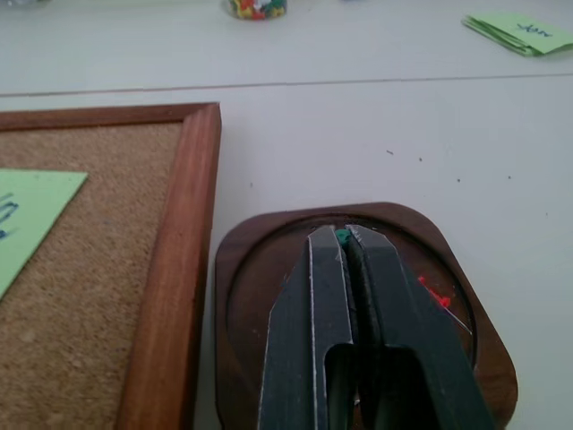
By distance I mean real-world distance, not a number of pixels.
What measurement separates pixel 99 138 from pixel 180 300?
119 millimetres

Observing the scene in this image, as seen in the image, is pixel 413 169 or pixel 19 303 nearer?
pixel 19 303

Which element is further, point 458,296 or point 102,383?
point 458,296

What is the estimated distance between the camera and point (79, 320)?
0.117 metres

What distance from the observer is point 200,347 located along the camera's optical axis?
12.3 centimetres

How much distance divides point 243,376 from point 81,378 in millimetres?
48

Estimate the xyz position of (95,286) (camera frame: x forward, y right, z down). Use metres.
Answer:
(0.125, -0.067, 0.025)

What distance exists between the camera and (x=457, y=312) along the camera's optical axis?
0.407 feet

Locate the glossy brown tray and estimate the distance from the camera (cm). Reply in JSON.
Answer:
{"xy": [452, 268], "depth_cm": 13.5}

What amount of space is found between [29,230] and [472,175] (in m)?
0.213

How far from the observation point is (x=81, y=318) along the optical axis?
117 mm

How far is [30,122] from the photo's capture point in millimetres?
195

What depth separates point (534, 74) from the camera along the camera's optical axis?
0.908 feet

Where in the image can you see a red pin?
(432, 293)

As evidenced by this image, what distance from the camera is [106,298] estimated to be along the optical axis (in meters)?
0.121

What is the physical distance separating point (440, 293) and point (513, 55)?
0.915 ft

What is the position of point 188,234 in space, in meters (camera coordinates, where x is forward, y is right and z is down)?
(0.139, -0.037, 0.007)

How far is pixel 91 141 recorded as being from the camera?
18.8 centimetres

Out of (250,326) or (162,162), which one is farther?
(162,162)
